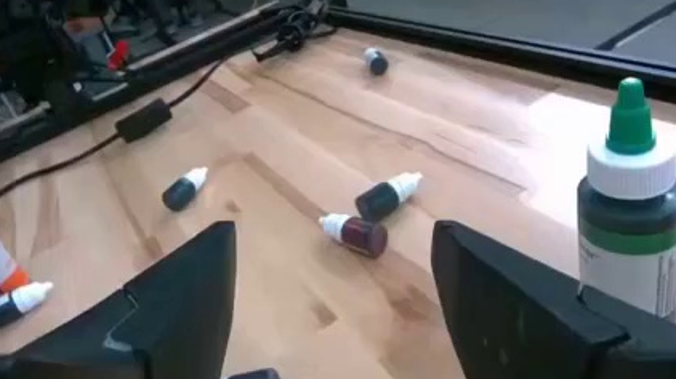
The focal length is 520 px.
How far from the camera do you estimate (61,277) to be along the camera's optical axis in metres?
0.39

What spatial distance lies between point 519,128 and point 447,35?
0.18 m

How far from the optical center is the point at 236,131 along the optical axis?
51.5 cm

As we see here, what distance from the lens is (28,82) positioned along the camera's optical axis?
618 millimetres

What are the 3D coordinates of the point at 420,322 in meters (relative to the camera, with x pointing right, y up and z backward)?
(0.041, -0.068, -0.275)

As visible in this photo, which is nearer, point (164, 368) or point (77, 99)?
point (164, 368)

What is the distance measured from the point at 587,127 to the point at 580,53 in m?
0.09

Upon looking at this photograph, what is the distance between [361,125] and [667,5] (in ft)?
8.92

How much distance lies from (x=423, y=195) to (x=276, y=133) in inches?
7.34

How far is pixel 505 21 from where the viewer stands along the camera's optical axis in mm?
2909

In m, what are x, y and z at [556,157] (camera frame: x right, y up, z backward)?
(0.147, 0.022, -0.366)

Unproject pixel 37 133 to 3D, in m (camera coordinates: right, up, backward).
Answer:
(-0.388, 0.072, -0.640)

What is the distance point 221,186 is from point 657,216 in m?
0.32

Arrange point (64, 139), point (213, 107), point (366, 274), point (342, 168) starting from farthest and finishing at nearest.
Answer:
point (64, 139) → point (213, 107) → point (342, 168) → point (366, 274)

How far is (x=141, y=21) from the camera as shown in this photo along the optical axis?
4.51 metres

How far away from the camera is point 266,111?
0.54m

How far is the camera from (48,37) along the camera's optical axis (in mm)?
597

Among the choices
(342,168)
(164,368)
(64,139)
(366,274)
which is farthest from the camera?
(64,139)

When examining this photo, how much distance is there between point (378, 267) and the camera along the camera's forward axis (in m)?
0.31

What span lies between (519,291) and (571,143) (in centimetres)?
32.5

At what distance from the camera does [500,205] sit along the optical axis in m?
0.33

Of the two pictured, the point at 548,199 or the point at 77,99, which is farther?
the point at 77,99
